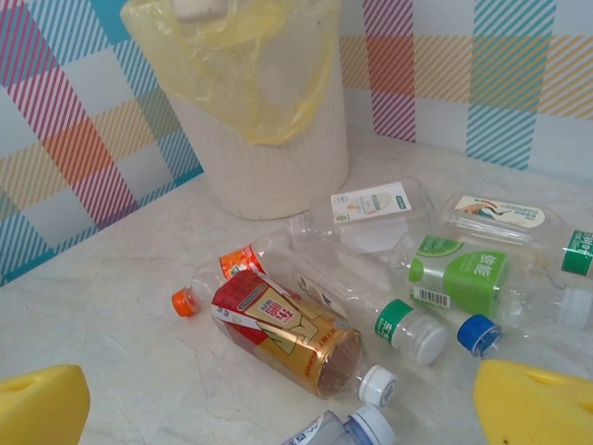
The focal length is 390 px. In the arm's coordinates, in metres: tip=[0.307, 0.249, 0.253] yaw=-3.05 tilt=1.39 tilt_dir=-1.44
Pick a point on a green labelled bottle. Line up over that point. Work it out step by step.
Green labelled bottle: pixel (460, 279)
Spot straight below the gripper: below the image
Offset right in the image ≈ 0.124 m
Offset up in the image ≈ 0.195 m
Image right, in the arm's axes = (cos(yaw), sin(yaw)) = (cos(-3.05), sin(-3.05)) = (-0.996, -0.091)
Image up, in the arm's axes = (-sin(yaw), cos(yaw)) = (0.091, -0.996)
Move = offset right × image right + offset up × image up = 0.124 × (-0.996, -0.091) + 0.195 × (0.091, -0.996) = (-0.106, -0.206) m
New position = tip + move = (0.307, 0.249) + (-0.106, -0.206) = (0.201, 0.043) m
Length of the move = √((-0.106)² + (-0.206)²) = 0.232 m
Lined up already (within 0.02 m)? 0.232 ≥ 0.02, so no
